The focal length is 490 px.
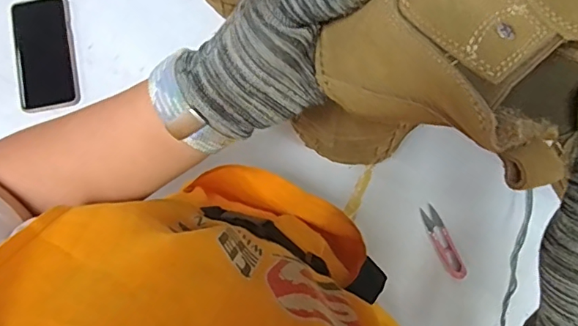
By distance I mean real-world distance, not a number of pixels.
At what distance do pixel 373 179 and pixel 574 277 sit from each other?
46.8cm

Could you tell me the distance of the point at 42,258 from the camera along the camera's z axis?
247 mm

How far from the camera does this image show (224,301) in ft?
0.92

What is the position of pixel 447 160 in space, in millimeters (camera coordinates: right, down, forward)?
(214, -4, 664)

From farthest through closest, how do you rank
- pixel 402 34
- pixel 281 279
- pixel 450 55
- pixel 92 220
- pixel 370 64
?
pixel 281 279, pixel 92 220, pixel 370 64, pixel 402 34, pixel 450 55

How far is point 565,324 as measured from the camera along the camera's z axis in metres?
0.22

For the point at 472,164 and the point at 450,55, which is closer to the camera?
the point at 450,55

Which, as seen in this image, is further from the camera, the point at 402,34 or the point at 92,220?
the point at 92,220

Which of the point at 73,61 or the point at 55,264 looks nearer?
the point at 55,264

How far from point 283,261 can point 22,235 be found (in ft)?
0.58

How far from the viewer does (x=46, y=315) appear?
215 millimetres

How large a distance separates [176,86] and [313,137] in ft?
0.92

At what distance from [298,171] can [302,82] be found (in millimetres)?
399

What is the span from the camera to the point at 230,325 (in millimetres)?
270

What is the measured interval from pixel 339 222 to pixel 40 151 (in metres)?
0.29

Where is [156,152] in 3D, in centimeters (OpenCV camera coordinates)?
(-8.4, -0.7, 31.5)

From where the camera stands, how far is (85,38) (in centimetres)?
72.1

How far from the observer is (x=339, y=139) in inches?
19.93

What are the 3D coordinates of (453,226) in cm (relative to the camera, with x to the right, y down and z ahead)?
(22.3, 8.5, 66.4)

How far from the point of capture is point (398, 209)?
0.67m

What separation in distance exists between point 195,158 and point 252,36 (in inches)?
4.19

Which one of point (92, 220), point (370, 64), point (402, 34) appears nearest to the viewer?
point (402, 34)

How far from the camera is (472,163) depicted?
65.7 cm
